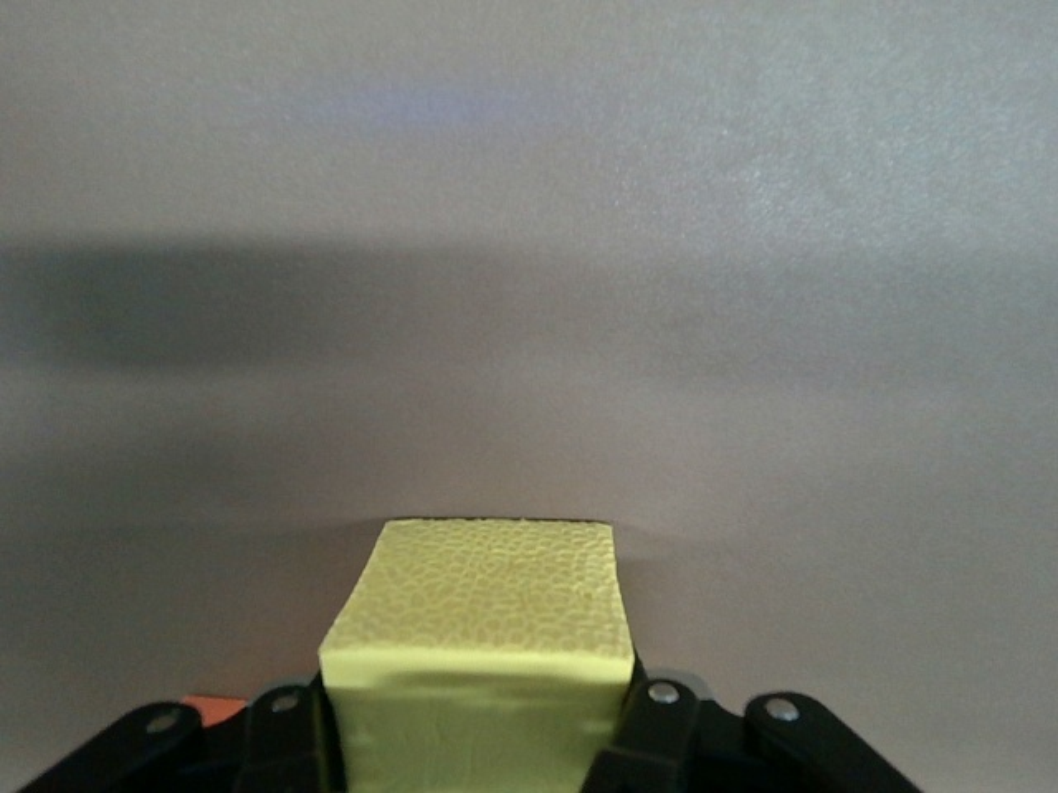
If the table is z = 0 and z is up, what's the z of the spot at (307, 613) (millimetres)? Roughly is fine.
Its height is 0 millimetres.

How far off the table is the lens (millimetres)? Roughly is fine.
It's 154 millimetres up.

